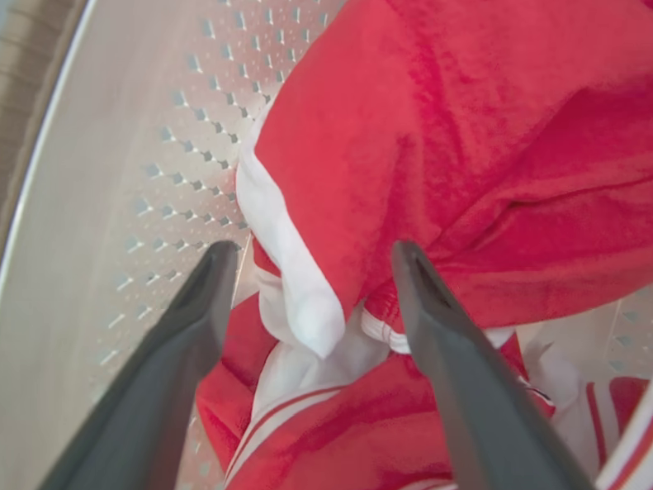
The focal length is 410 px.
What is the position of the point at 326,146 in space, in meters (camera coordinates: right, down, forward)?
(0.000, -0.034, 0.136)

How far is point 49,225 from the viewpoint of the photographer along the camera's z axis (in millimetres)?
101

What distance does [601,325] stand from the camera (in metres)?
0.188

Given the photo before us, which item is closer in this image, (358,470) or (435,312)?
(435,312)

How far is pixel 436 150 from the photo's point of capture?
0.138 m

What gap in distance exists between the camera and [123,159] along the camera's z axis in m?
0.117

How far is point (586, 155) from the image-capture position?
0.132 m

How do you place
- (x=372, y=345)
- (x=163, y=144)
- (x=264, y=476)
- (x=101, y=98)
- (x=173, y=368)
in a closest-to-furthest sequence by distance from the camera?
(x=173, y=368) → (x=101, y=98) → (x=163, y=144) → (x=264, y=476) → (x=372, y=345)

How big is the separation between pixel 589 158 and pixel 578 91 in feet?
0.081

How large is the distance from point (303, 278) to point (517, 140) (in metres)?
0.084

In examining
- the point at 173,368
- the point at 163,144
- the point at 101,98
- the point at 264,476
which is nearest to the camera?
the point at 173,368

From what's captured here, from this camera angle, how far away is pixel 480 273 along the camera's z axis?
0.489ft

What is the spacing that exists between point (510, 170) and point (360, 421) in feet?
0.358

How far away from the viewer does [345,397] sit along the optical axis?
16.2 cm

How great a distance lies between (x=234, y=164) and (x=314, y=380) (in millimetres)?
102

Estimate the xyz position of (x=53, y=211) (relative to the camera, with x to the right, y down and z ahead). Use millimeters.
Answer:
(-69, -9, 101)

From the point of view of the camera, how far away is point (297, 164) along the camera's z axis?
14.0cm

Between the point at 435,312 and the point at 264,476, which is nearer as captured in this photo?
the point at 435,312

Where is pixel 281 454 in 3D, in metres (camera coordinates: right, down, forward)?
(-0.016, 0.078, 0.153)

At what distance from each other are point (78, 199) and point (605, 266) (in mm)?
166

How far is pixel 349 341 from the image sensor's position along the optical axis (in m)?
0.181

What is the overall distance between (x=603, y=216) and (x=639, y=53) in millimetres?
53

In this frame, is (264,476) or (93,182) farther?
(264,476)
